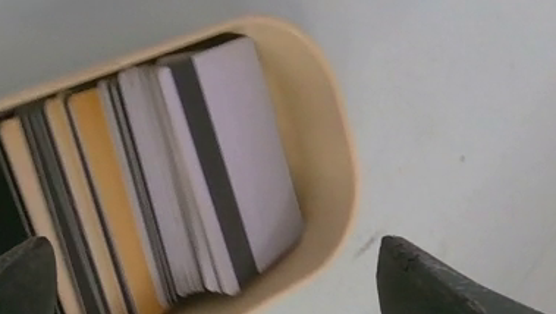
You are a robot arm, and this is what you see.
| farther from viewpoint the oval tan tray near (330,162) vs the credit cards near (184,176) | the oval tan tray |
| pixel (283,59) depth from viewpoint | 0.245 m |
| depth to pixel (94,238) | 0.212 m |
